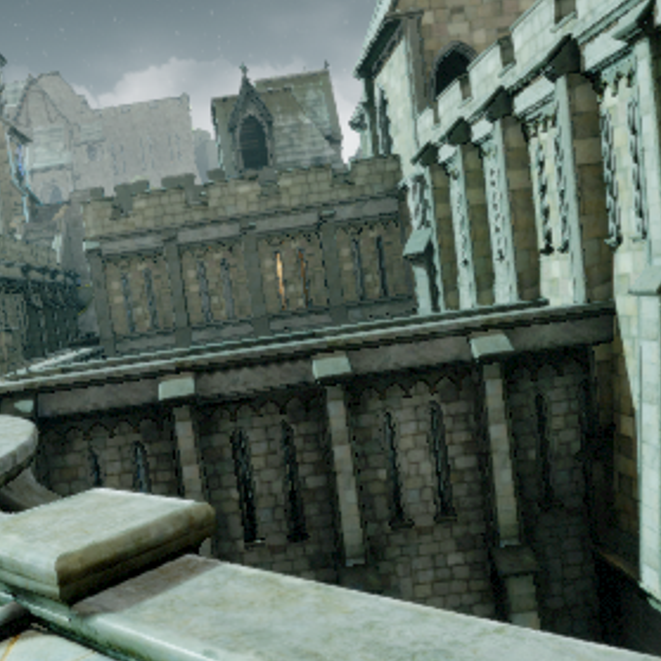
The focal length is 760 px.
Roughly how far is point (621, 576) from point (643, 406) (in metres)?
3.70

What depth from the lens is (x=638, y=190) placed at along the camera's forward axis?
15681 millimetres

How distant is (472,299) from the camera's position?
24.0 meters

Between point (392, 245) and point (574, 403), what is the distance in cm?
1617

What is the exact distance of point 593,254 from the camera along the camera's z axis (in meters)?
16.9

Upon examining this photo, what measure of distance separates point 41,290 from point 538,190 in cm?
2899

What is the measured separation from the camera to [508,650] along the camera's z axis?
7.93 ft

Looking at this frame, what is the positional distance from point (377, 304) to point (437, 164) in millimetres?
7159

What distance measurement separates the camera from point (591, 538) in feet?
56.7

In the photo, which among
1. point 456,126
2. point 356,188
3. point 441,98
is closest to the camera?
point 456,126

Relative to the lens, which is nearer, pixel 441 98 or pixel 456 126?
pixel 456 126

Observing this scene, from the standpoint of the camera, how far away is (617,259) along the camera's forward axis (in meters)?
16.7

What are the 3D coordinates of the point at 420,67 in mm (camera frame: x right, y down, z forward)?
(2977, -9374, 28912)

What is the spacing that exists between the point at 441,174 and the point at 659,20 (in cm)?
1307

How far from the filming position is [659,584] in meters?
14.6

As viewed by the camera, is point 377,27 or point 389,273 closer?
point 377,27

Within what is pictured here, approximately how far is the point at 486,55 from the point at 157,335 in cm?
1639

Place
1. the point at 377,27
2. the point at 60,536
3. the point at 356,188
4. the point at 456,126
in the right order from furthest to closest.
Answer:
the point at 356,188, the point at 377,27, the point at 456,126, the point at 60,536

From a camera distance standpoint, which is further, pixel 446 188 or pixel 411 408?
pixel 446 188

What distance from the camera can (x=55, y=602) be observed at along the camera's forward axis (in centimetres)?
306

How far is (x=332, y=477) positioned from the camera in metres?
16.0

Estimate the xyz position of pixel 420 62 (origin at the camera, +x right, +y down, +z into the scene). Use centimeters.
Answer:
(297, -954, 2891)

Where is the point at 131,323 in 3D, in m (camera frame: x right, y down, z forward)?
(-9.26, -0.30, 34.02)
